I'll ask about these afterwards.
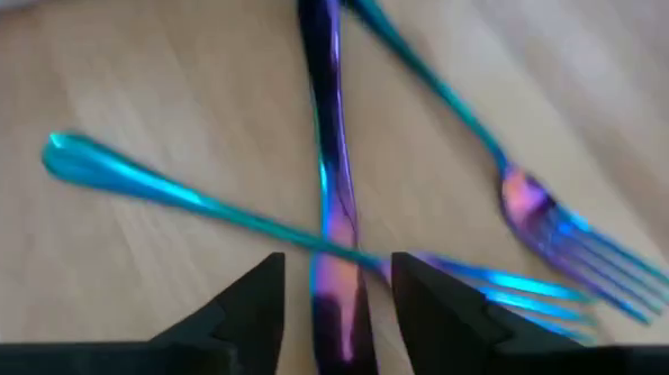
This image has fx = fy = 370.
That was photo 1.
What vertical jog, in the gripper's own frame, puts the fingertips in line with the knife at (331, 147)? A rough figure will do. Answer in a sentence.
Offset is 3 cm up.

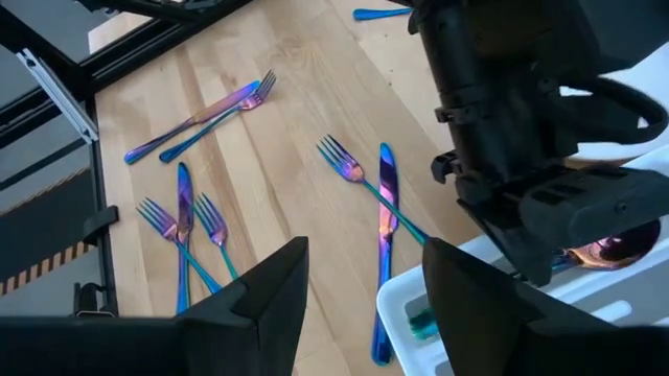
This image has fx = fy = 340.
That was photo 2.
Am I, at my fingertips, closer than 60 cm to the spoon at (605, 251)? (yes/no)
yes

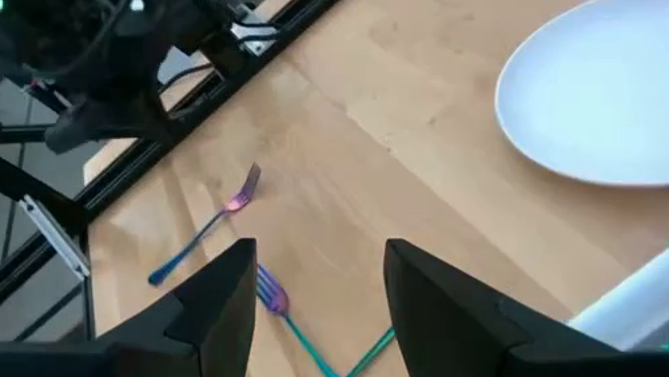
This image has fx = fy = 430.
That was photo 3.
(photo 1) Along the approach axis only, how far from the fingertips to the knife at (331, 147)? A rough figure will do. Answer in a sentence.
That'd be 5 cm.

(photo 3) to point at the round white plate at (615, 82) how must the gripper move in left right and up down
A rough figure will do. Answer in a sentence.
The offset is 26 cm right and 1 cm up.

